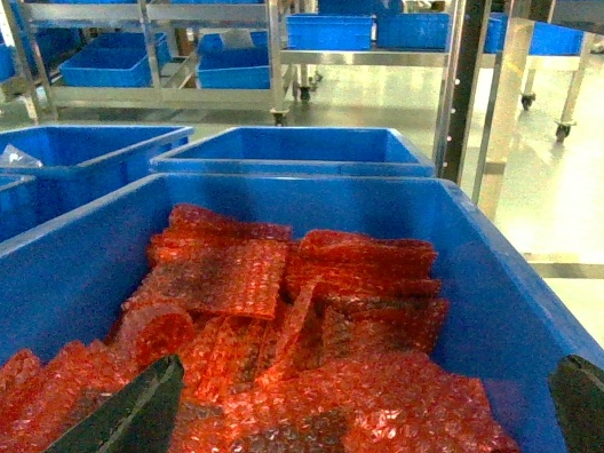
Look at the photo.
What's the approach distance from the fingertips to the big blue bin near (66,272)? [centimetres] 22.4
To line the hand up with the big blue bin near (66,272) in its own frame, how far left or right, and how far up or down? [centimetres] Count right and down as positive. (-21.0, 11.3)
